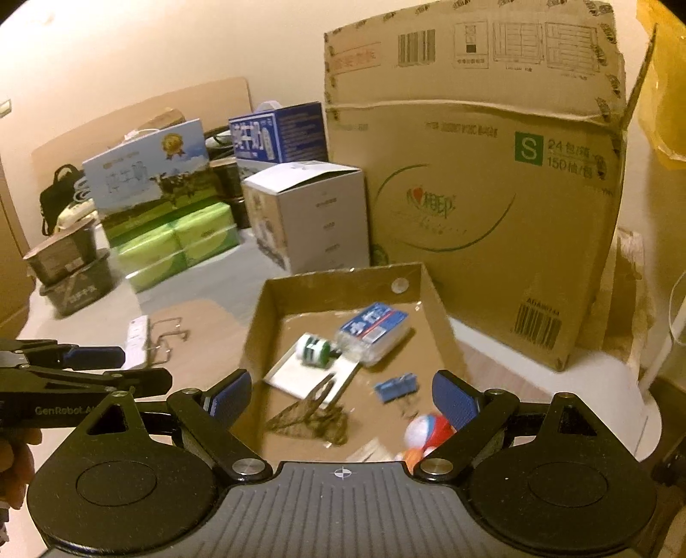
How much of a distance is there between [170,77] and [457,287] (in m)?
1.851

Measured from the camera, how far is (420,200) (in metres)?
0.370

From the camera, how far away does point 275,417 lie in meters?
0.310

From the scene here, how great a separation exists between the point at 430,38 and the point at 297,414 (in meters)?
0.426

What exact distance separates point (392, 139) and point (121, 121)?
64.13 inches

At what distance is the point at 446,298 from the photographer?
1.344 ft

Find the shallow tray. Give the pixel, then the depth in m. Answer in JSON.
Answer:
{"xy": [257, 317], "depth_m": 0.366}

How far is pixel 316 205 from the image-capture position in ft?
1.309

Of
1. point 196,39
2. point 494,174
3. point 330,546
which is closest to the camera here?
point 330,546

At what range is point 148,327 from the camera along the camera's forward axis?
473 mm

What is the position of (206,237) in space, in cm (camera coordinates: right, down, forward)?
(-28.5, -12.6, 63.0)

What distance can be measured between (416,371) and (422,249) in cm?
15.8

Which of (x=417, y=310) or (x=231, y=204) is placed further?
(x=231, y=204)

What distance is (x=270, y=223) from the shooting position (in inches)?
16.16

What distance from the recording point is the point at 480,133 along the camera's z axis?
10.36 inches

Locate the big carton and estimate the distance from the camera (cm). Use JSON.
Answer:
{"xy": [492, 223], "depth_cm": 30.4}

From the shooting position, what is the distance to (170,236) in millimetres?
576

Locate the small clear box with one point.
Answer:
(373,330)

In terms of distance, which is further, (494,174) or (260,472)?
(494,174)

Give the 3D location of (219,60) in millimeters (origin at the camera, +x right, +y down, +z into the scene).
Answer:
(-716, -1384, 1403)
